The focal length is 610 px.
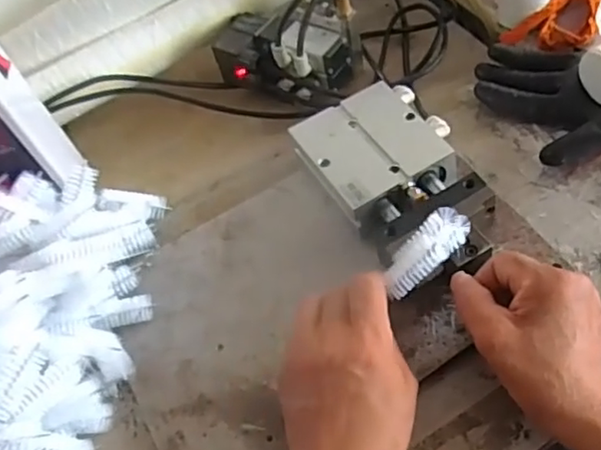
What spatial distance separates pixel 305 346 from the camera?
0.376 metres

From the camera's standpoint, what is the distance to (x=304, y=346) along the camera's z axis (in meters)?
0.377

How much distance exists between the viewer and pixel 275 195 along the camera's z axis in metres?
0.549

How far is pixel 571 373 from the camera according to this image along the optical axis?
1.091 ft

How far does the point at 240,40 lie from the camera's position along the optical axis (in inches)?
24.16

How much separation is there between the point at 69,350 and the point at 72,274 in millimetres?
52

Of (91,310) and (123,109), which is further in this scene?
(123,109)

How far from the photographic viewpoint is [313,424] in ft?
1.184

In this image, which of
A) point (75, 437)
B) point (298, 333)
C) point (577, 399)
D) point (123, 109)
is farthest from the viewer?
point (123, 109)

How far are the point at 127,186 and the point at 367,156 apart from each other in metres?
0.251

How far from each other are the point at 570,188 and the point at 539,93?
0.101 meters

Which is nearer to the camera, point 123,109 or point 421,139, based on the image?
point 421,139

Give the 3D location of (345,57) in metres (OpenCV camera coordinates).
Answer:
(0.046, -0.161, 0.601)

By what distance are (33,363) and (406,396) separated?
247 mm

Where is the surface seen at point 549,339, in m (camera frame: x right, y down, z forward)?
(0.148, 0.068, 0.339)

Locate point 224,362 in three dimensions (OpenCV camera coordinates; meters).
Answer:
(-0.052, 0.102, 0.463)

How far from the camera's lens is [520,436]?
0.381m

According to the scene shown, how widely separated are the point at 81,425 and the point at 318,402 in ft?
0.610

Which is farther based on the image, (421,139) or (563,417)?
(421,139)

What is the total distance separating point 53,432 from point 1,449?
28 millimetres

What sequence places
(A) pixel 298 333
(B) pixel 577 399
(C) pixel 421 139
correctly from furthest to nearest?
(C) pixel 421 139, (A) pixel 298 333, (B) pixel 577 399

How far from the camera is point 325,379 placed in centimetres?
35.6

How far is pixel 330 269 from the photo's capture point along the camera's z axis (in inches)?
19.18
